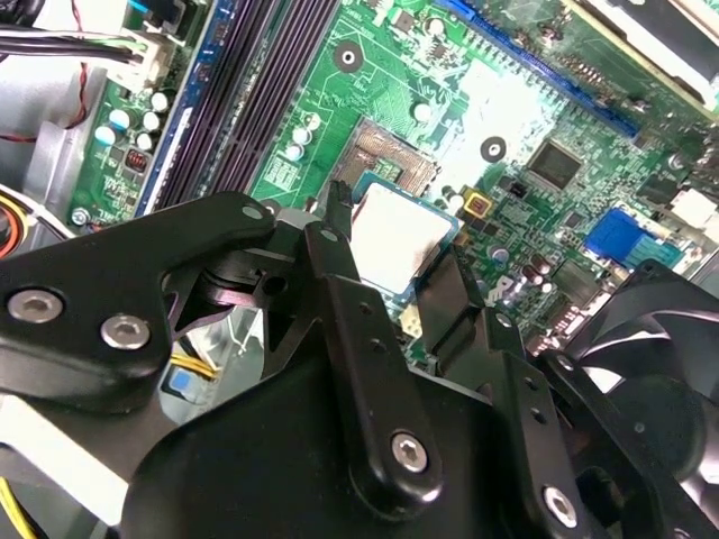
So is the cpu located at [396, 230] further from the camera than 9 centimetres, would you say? Yes.
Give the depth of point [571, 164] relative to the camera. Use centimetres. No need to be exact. 20
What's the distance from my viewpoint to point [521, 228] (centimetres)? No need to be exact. 22
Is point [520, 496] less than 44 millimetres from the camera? No.
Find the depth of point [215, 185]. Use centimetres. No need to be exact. 20
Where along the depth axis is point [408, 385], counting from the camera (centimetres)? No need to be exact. 8
